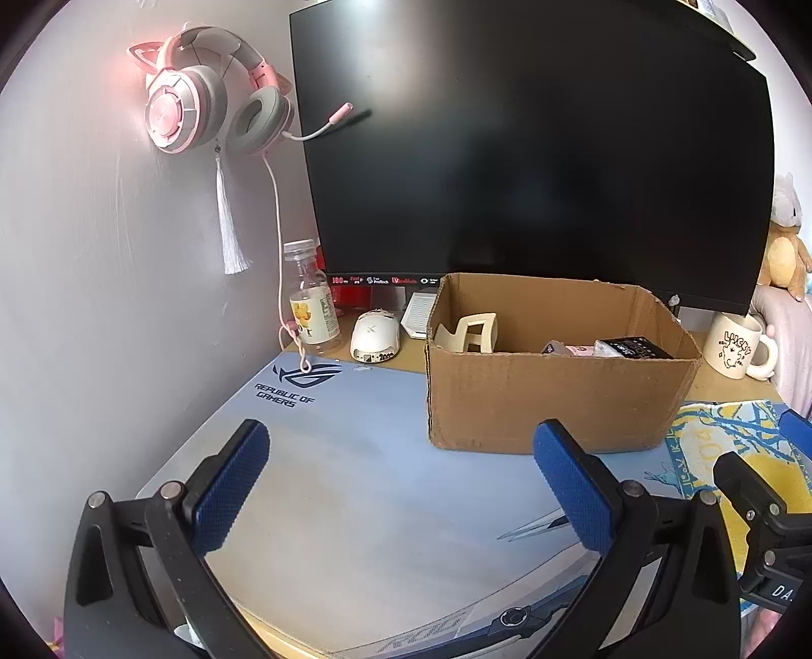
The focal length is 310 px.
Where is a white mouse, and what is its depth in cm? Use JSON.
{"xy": [374, 342], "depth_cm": 38.7}
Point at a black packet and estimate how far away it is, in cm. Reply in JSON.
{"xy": [637, 349], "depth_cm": 19.9}
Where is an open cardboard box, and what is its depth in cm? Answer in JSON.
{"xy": [552, 400], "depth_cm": 19.8}
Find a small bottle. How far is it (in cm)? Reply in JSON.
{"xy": [311, 308], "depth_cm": 38.0}
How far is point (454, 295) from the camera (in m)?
0.340
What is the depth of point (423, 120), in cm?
25.5
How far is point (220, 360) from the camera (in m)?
0.361
